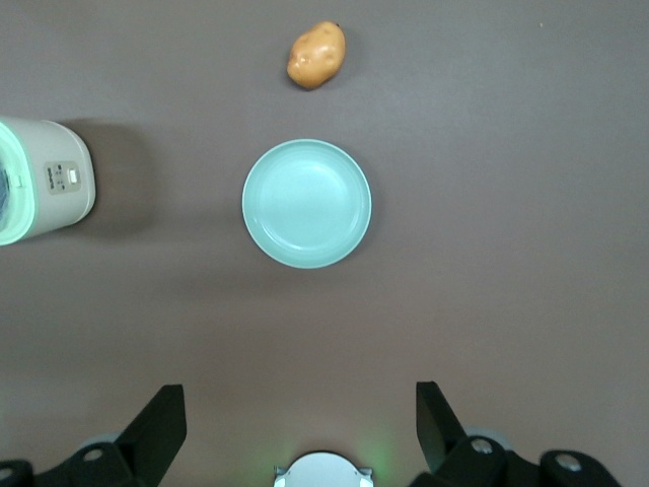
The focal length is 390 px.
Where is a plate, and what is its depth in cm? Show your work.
Position in the image: (306, 203)
Opposite edges: (242, 203), (371, 203)
Span in the image = 371 − 242 = 129 px
True span ≈ 19.7 cm
Depth = focal length × true span ÷ span in the image = 390 × 19.7 ÷ 129 = 59.6 cm
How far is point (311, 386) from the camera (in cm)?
69.9
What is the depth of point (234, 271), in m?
0.652
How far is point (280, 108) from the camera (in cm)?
58.8
